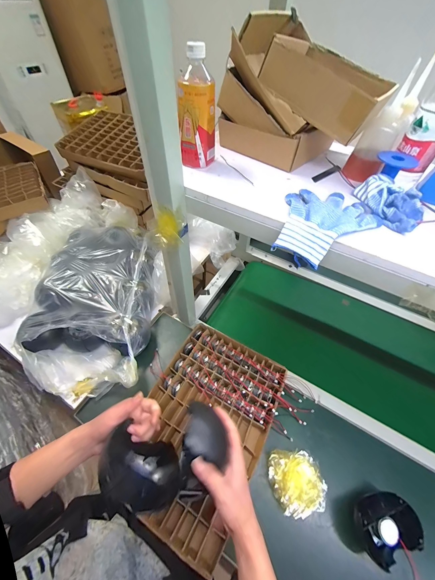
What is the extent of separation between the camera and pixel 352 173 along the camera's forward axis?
18.93 inches

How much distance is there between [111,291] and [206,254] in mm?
441

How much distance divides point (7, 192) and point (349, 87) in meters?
1.233

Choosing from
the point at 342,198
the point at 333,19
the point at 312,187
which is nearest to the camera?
the point at 342,198

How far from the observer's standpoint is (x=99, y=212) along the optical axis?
1.012m

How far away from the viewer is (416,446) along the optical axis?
66.8cm

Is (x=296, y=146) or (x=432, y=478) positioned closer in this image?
(x=296, y=146)

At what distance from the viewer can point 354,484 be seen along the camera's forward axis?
1.990ft

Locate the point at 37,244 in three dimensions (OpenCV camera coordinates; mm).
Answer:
(-673, -176, 827)

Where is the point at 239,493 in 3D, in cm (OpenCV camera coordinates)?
(2.9, 27.7, 32.9)

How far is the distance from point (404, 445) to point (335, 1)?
1135mm

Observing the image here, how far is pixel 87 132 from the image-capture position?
95.7 centimetres

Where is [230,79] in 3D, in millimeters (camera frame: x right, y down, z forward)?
(25, -416, 436)

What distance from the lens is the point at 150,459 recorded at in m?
0.410

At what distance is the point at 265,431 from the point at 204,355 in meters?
0.254

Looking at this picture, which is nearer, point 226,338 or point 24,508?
point 24,508

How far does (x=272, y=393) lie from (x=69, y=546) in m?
0.496

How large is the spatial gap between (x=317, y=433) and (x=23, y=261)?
1.176m

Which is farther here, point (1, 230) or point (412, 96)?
point (1, 230)

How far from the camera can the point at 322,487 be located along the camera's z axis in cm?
54.0

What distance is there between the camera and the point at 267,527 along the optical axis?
54.5 centimetres

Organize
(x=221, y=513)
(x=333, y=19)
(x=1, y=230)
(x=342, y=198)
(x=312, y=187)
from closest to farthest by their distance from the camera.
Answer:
(x=221, y=513), (x=342, y=198), (x=312, y=187), (x=333, y=19), (x=1, y=230)

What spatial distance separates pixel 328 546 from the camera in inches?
20.57
